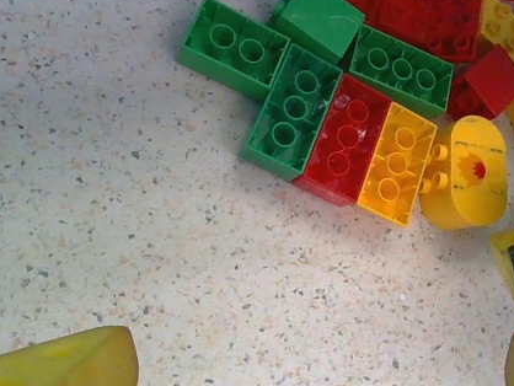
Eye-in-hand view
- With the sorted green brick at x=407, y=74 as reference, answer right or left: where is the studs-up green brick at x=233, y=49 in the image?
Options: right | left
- left
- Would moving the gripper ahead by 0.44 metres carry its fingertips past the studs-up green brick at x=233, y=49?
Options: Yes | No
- Yes
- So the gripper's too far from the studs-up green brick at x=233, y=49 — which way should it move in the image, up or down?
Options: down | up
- up
